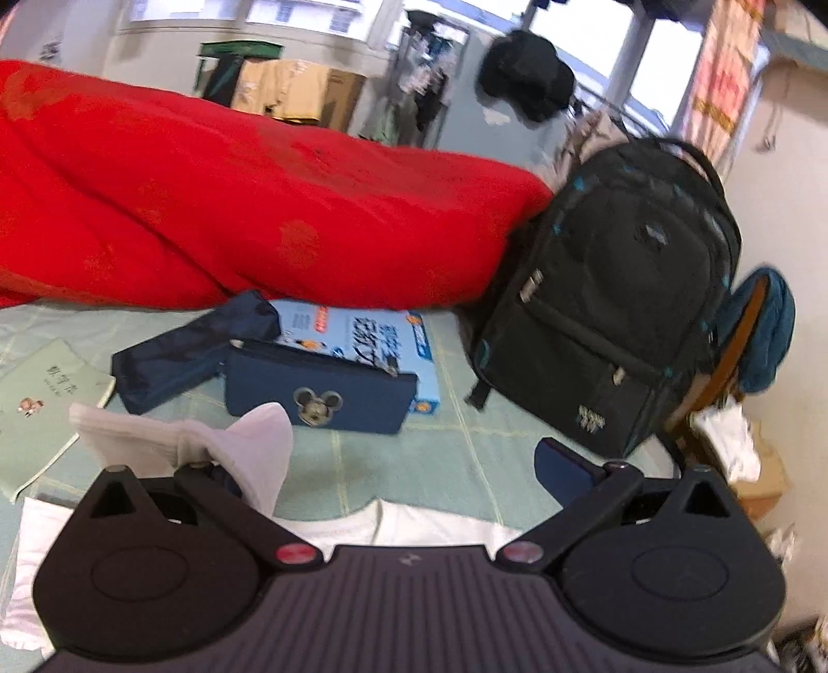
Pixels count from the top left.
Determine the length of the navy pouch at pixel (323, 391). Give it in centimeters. 19.4
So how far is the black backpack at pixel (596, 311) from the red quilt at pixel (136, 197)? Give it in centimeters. 60.1
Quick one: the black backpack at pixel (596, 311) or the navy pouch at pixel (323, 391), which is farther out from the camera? black backpack
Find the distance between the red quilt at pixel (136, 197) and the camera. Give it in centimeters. 35.8
